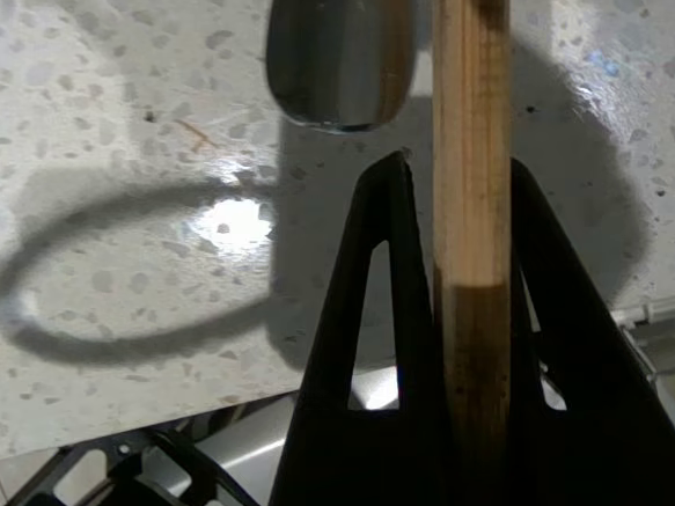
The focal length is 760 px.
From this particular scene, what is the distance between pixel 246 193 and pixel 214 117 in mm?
16

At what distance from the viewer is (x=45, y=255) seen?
0.525 feet

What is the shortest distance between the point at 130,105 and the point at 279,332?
5.5cm

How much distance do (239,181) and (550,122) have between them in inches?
2.48

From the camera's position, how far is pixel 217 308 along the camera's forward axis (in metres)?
0.161

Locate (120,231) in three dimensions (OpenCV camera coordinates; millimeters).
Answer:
(-44, -5, 157)

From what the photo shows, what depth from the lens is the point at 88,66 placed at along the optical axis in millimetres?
148

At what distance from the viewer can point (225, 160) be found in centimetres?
15.2

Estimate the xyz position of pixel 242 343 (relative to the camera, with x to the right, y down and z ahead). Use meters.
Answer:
(-0.020, 0.019, 0.163)

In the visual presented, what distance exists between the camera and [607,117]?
0.143 meters

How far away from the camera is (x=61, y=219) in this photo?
15.7 cm

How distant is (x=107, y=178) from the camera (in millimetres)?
154

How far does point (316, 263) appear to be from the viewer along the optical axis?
157 mm

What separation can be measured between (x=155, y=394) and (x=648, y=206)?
11.1 cm
